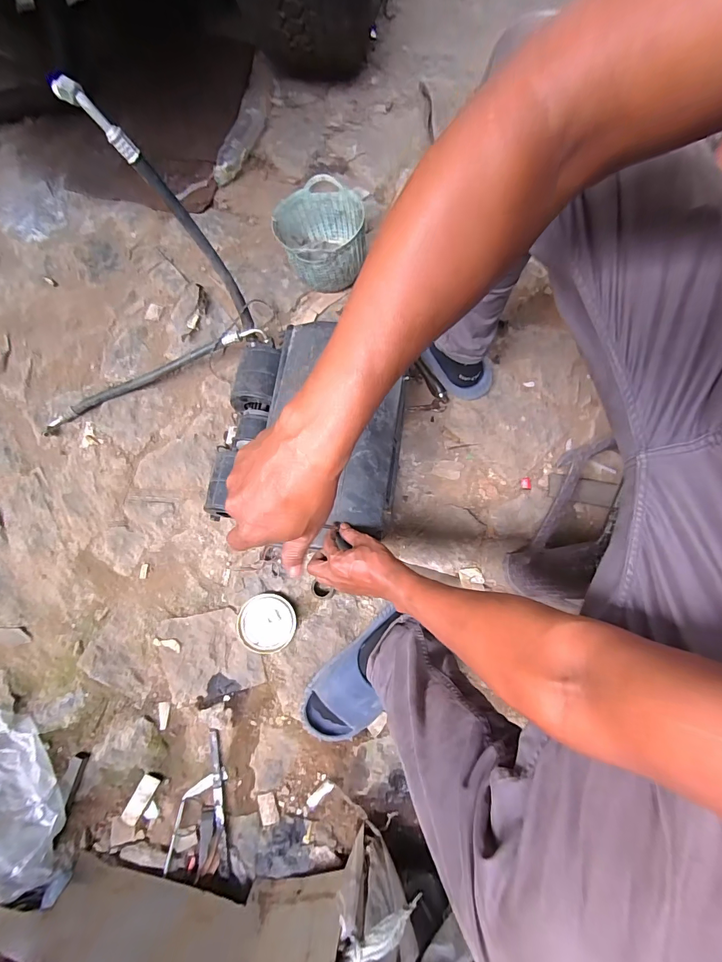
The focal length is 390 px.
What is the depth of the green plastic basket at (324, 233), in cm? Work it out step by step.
Opposite edges: (321, 174), (321, 293)
Real size: about 25.5 cm
Size in pixels = 293 - 174 = 119 px
Depth = focal length * real size / size in pixels = 390 * 25.5 / 119 = 83.6 cm
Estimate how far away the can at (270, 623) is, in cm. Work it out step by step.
Opposite edges: (267, 592), (267, 654)
Real size: about 11.7 cm
Size in pixels = 654 - 592 = 62 px
Depth = focal length * real size / size in pixels = 390 * 11.7 / 62 = 73.6 cm
